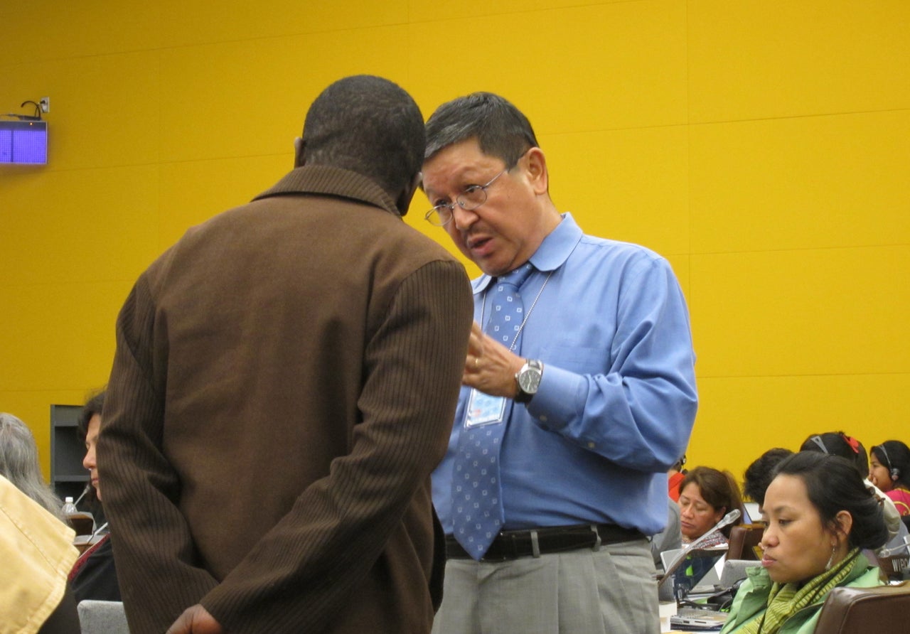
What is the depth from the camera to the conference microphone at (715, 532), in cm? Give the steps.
Edge pixels: (687, 550), (740, 512)
Physical size across the view: about 17.7 cm
Apparent size = sqrt((740 - 687)^2 + (550 - 512)^2) = 65 px
Focal length: about 2240 px
Depth = focal length * physical size / apparent size = 2240 * 17.7 / 65 = 610.0 cm
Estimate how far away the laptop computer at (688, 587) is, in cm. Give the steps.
Edge pixels: (696, 550), (696, 632)
Physical size across the view: about 23.8 cm
Apparent size = 632 - 550 = 82 px
Depth = focal length * physical size / apparent size = 2240 * 23.8 / 82 = 650.1 cm
